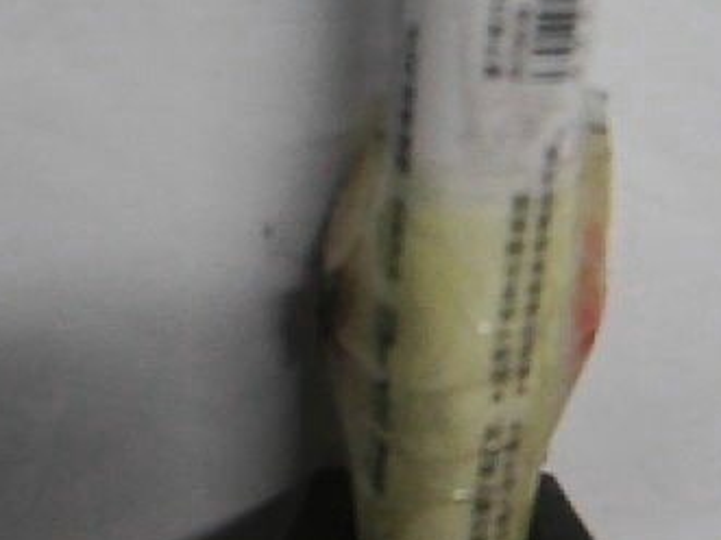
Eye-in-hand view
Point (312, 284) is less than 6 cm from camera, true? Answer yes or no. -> No.
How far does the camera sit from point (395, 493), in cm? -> 8.8 cm.
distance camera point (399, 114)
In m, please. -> 0.081 m.
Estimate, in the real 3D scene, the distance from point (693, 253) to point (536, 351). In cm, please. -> 3.8 cm.
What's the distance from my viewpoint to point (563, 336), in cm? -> 8.9 cm.
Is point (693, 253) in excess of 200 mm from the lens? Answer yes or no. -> No.
